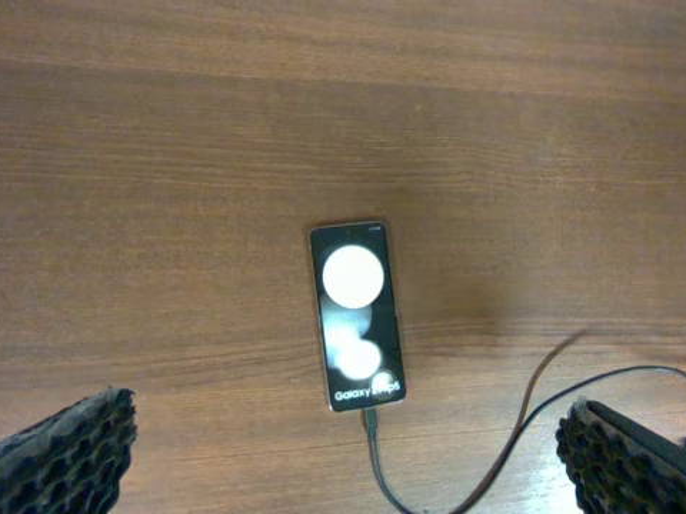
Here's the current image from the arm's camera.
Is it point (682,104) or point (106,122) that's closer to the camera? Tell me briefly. I'd say point (106,122).
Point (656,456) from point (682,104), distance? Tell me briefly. roughly 60.6 cm
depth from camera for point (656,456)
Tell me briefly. It's roughly 7.0 cm from the lens.
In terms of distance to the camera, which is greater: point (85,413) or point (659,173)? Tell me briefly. Point (659,173) is further.
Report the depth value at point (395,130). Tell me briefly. 45.0 cm.
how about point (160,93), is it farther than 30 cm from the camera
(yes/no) yes
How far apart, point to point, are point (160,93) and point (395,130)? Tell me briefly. They're about 21.5 cm apart.
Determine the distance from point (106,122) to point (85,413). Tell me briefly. 38.1 cm
